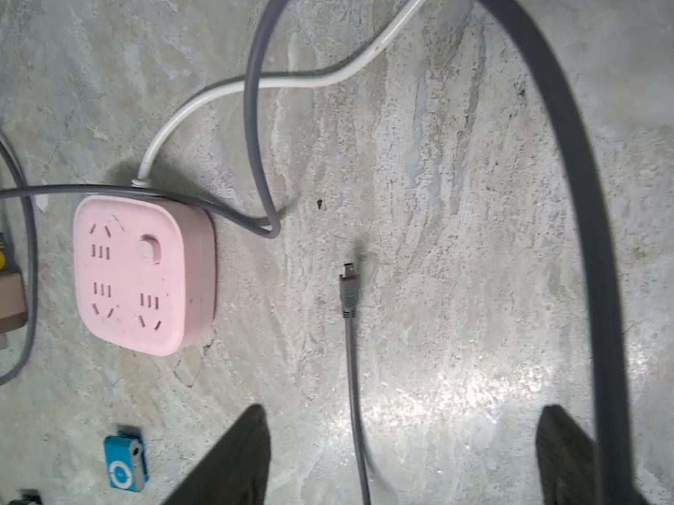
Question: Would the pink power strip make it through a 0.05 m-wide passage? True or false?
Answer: false

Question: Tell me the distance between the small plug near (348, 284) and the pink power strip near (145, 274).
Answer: 0.138 m

